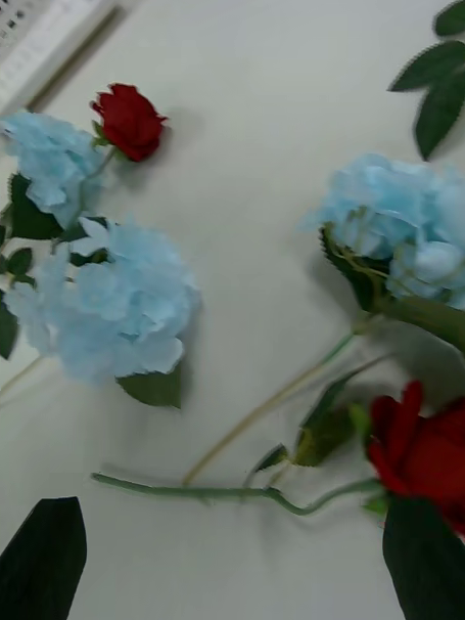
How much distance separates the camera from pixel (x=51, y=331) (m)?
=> 0.307 m.
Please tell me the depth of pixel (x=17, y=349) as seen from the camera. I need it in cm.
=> 46.6 cm.
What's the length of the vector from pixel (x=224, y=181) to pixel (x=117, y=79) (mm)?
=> 323 mm.
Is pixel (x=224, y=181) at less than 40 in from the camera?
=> Yes.
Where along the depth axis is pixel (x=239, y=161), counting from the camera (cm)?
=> 40.8 cm.
